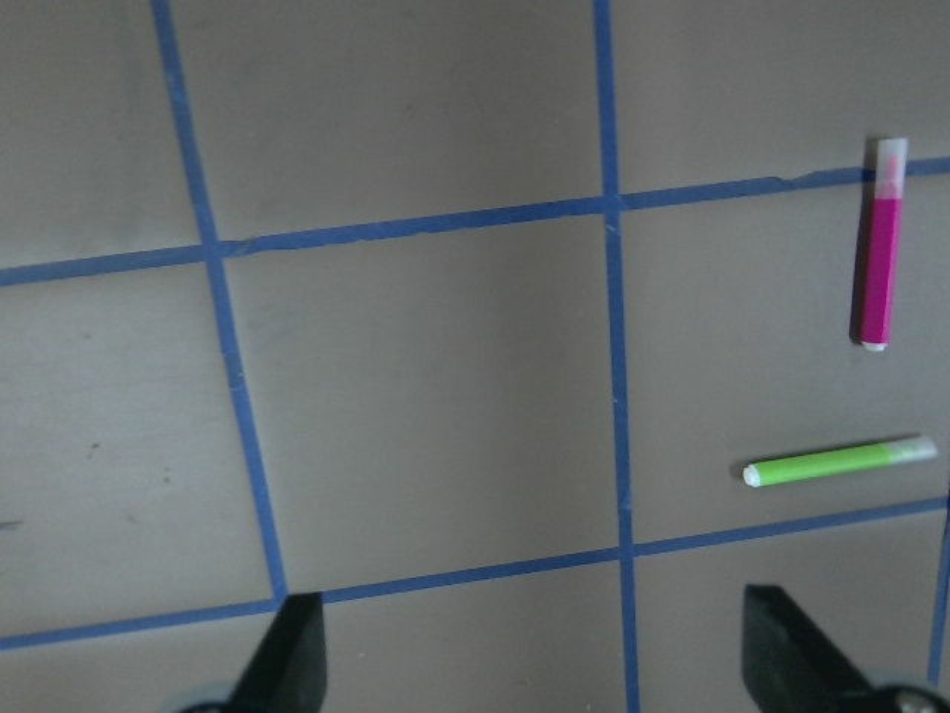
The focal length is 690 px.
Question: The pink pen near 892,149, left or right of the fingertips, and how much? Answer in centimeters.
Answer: Right by 23.6 cm

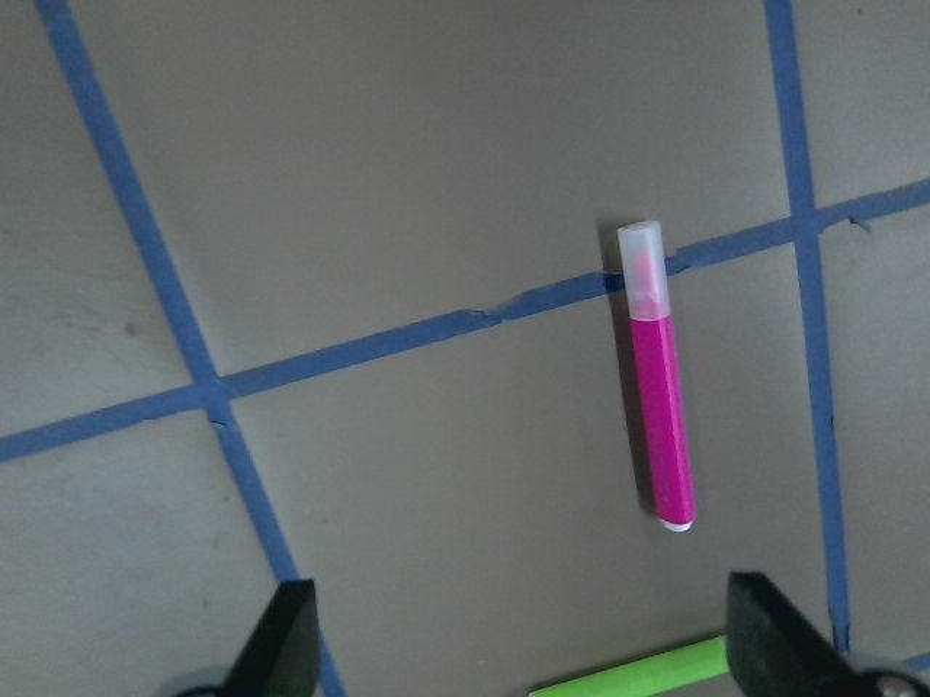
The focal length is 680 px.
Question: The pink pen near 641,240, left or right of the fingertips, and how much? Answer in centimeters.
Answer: Right by 5.1 cm

